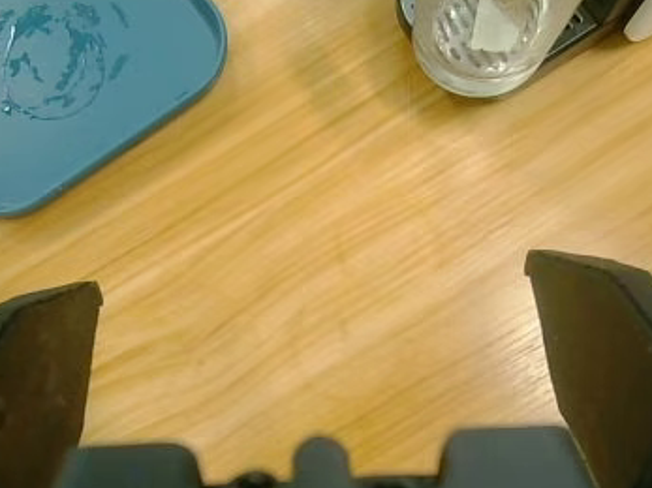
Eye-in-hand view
please estimate depth for the wooden table located at 322,196
(in inches) Just the number.

11.7

How far does pixel 470,167 lie from the point of view of this shot? (in inches) Just the number.

11.7

How long would a straight line from pixel 42,282 to the wooden table located at 322,196 be? (in inches) Just the number.

6.0

Which is at a greater distance from the camera, pixel 562,310 or pixel 42,282?

pixel 42,282

What's the length of the vector from pixel 562,310 to pixel 181,427? (in inches) Just the number.

8.4

Give the depth of pixel 316,61 relative to the camera. (in inches) Just the number.

12.5

camera to pixel 181,427 distance pls
(in inches) Just the number.

10.5

